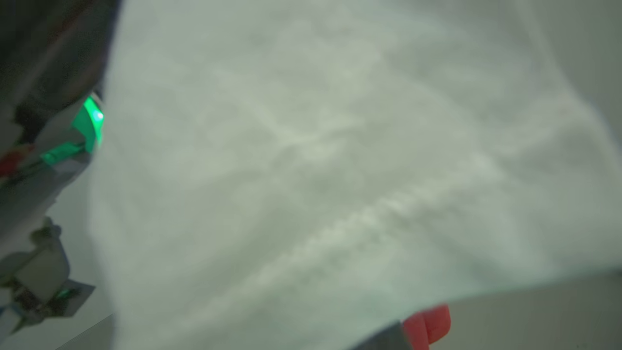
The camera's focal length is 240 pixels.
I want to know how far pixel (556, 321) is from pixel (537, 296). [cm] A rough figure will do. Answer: 6
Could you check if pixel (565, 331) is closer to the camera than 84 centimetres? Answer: yes
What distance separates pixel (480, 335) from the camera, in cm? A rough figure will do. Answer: 50
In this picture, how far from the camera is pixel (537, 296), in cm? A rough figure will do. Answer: 54
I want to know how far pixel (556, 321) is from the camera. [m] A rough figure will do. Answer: 0.49
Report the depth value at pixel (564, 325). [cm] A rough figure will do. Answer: 48
